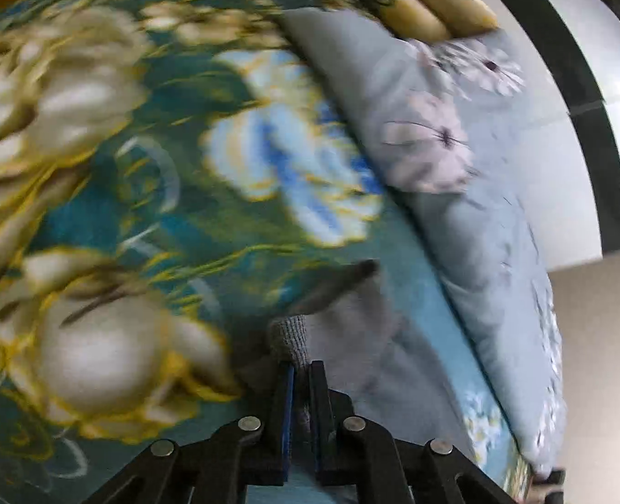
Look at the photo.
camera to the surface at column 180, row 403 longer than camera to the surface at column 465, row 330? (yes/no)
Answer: No.
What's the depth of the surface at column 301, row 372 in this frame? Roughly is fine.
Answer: 133 mm.
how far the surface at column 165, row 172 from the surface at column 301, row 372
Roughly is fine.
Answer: 131 mm.
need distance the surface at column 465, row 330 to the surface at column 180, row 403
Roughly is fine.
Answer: 303 mm.
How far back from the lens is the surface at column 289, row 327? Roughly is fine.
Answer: 142 mm.
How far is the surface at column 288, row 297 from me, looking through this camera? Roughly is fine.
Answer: 163 mm.
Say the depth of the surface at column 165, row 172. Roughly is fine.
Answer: 138 mm.
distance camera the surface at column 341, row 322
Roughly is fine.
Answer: 170 mm.
